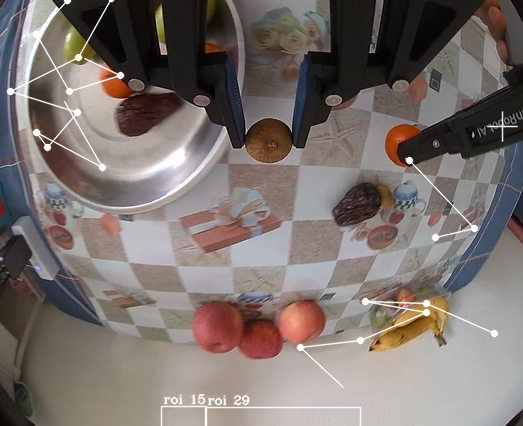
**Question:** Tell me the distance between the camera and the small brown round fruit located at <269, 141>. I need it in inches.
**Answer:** ~4.4 inches

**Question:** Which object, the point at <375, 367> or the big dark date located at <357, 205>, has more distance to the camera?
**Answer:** the point at <375, 367>

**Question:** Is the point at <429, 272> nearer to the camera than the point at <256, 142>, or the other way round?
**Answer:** the point at <256, 142>

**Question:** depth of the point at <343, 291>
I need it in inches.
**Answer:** ~12.3 inches

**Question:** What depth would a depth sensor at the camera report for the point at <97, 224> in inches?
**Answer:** ~8.1 inches

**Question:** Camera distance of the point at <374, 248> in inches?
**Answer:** ~10.5 inches

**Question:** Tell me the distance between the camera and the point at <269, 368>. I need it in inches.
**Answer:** ~13.8 inches

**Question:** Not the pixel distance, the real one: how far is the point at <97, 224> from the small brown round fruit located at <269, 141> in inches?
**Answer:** ~8.8 inches

